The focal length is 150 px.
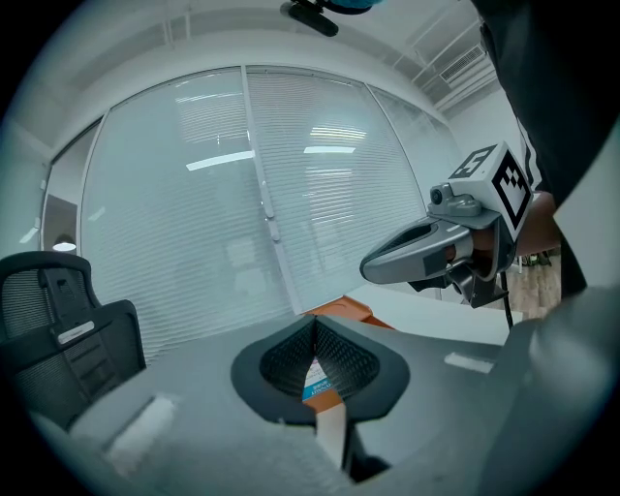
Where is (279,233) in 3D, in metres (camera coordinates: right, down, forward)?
(-0.139, -0.055, 0.612)

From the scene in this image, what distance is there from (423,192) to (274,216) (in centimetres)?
112.8

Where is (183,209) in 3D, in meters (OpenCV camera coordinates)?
(-0.548, -0.158, 0.495)

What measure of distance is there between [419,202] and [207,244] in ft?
4.416

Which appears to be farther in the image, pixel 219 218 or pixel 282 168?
pixel 282 168

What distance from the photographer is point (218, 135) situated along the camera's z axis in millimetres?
563

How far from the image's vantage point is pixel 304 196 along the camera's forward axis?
2.184 ft

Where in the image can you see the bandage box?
(318, 380)

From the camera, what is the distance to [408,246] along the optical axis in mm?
113

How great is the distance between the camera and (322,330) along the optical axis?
9.2 centimetres

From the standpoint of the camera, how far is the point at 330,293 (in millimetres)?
654

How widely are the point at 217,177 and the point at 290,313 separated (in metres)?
0.683

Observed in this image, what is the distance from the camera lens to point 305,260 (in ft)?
2.082

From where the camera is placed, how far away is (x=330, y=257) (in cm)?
67.1

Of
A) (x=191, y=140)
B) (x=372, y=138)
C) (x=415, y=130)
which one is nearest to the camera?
(x=191, y=140)

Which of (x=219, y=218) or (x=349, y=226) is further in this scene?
(x=349, y=226)

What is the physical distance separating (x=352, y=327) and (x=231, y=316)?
61.2cm

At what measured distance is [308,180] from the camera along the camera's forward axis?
26.84 inches
